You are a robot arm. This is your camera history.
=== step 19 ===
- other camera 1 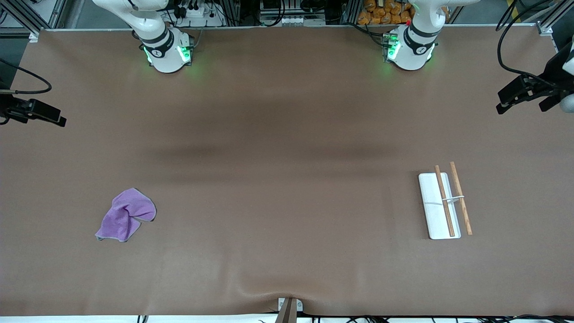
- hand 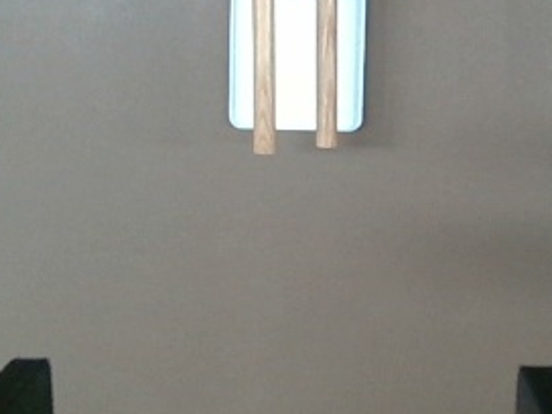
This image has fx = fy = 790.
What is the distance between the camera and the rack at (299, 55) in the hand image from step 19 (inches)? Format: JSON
{"estimate_in": 23.8}
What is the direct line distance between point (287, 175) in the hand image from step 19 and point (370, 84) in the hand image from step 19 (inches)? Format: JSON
{"estimate_in": 3.9}
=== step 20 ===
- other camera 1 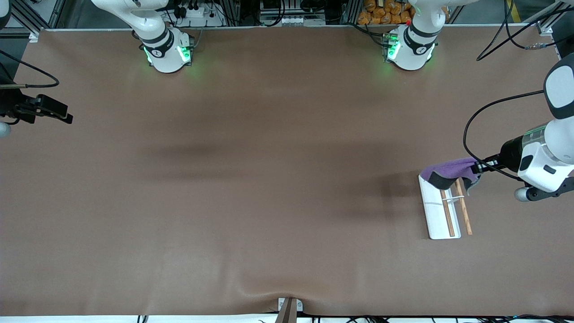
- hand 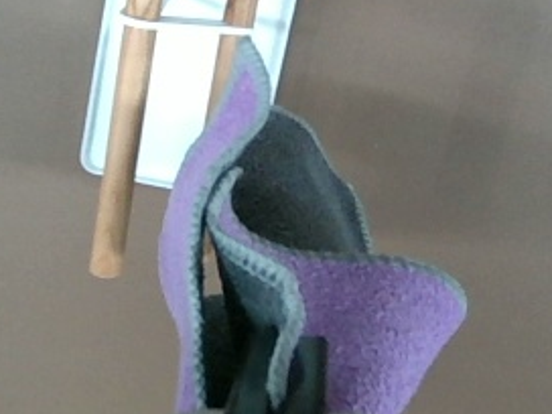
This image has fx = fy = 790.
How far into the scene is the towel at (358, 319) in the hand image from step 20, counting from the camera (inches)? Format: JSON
{"estimate_in": 7.1}
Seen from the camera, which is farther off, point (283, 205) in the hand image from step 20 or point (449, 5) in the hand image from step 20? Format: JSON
{"estimate": "point (449, 5) in the hand image from step 20"}
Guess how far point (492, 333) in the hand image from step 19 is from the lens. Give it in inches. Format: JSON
{"estimate_in": 25.7}
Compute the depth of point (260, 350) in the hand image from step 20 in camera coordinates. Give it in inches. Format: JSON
{"estimate_in": 6.1}
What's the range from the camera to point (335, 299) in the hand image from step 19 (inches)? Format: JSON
{"estimate_in": 26.0}
